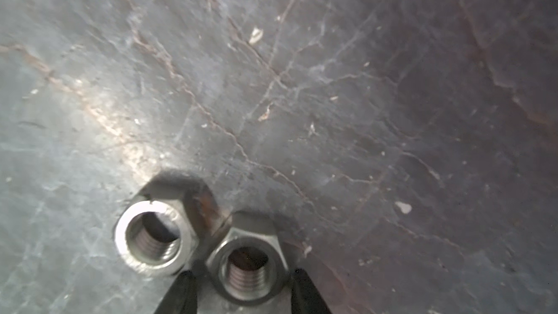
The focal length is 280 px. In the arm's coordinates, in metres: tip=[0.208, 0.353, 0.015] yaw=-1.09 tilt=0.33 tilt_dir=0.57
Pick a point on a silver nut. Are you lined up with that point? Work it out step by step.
Silver nut: pixel (246, 264)
Going straight down, the gripper lands at: (240, 291)
Offset right in the picture ≈ 0.002 m
Offset up in the picture ≈ 0.008 m
Picture right, in the arm's axes = (cos(yaw), sin(yaw)) = (cos(-1.09), sin(-1.09)) = (0.462, -0.887)
Picture up, in the arm's axes = (-sin(yaw), cos(yaw)) = (0.887, 0.462)
Move = offset right * picture right + offset up * picture up = 0.002 * (0.462, -0.887) + 0.008 * (0.887, 0.462) = (0.008, 0.002) m
New position = tip + move = (0.208, 0.353) + (0.008, 0.002) = (0.216, 0.355) m
Length of the move = sqrt(0.008^2 + 0.002^2) = 0.008 m
Lined up (within 0.02 m)? 0.008 < 0.02, so yes
